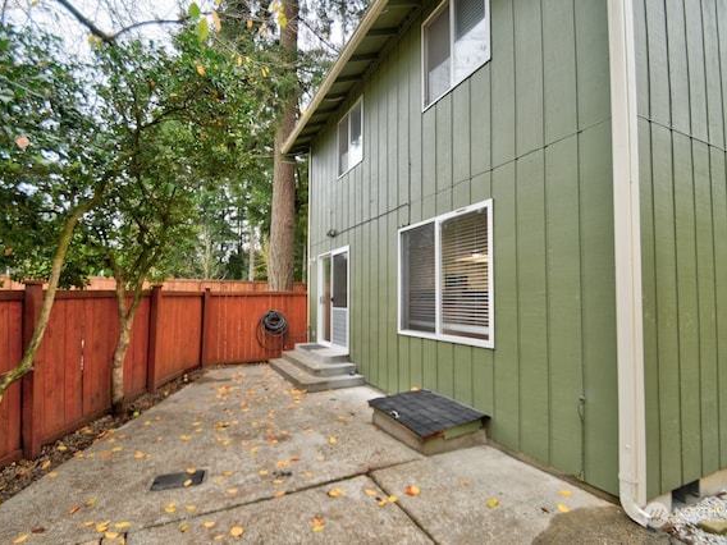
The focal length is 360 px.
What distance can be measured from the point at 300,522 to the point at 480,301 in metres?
2.29

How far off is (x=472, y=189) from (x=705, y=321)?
199cm

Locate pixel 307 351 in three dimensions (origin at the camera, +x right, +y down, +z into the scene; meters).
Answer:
(-0.97, 1.36, 6.24)

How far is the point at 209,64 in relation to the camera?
324 centimetres

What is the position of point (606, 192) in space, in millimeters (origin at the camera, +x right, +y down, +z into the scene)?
(1577, -520, 2366)

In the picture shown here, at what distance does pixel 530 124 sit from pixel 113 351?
4786 mm

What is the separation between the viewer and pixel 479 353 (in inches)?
130

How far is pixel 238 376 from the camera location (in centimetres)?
600

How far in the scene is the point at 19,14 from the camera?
2918mm

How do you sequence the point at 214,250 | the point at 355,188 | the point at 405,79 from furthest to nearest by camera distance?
the point at 214,250 > the point at 355,188 > the point at 405,79

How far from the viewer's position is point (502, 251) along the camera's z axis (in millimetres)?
3137

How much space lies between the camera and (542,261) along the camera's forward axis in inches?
110

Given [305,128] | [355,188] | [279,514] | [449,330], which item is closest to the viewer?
[279,514]

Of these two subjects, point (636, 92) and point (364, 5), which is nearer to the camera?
point (636, 92)

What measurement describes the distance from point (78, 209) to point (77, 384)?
1746 millimetres

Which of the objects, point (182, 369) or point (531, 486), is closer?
point (531, 486)

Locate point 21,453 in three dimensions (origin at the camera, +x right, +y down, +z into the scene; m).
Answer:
(-2.66, 1.40, 2.77)

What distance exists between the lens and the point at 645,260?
224cm

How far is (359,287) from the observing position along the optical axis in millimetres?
5585

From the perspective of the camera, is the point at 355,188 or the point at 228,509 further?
the point at 355,188

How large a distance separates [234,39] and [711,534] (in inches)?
348

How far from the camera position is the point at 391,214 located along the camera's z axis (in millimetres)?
4770

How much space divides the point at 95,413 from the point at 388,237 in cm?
382
